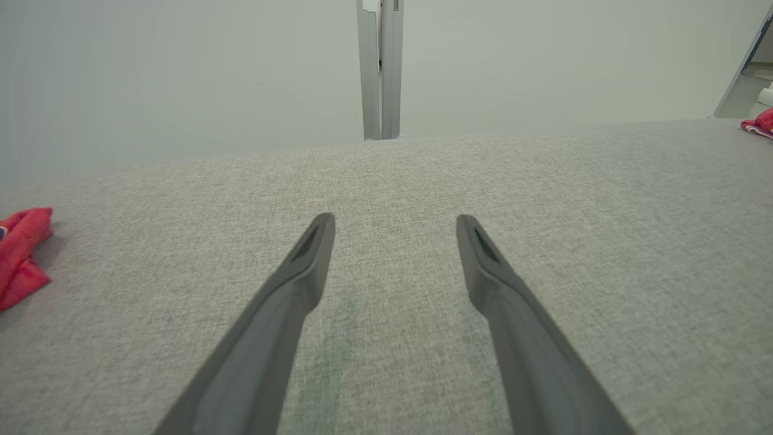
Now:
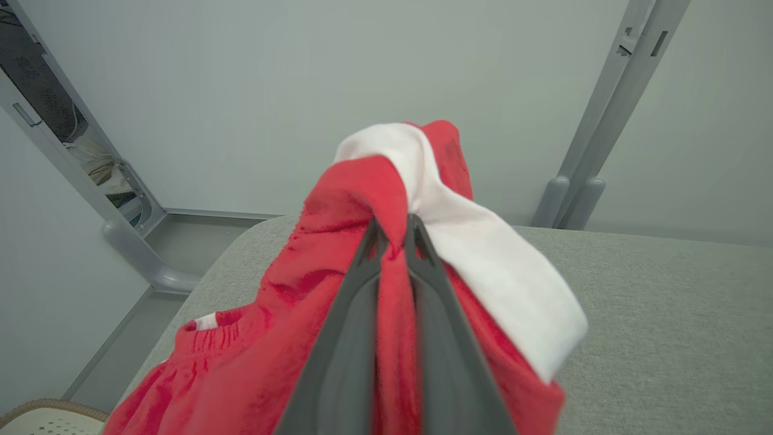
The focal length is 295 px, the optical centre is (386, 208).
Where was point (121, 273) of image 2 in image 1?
out of view
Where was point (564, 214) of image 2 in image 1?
hidden
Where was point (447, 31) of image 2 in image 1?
out of view
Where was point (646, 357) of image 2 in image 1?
[332, 181]
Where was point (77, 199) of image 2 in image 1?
out of view
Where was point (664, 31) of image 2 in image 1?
out of view
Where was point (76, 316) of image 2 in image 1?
out of view
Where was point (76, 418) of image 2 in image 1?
out of view
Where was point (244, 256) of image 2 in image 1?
out of view
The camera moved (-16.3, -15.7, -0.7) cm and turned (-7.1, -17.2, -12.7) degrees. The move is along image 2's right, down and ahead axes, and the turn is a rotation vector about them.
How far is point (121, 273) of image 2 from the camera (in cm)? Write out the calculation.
In image 1: out of view, so can't triangulate
Estimated depth ~ 54.9 cm
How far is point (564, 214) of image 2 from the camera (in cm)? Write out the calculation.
In image 1: hidden, so can't triangulate
Estimated depth ~ 63.4 cm
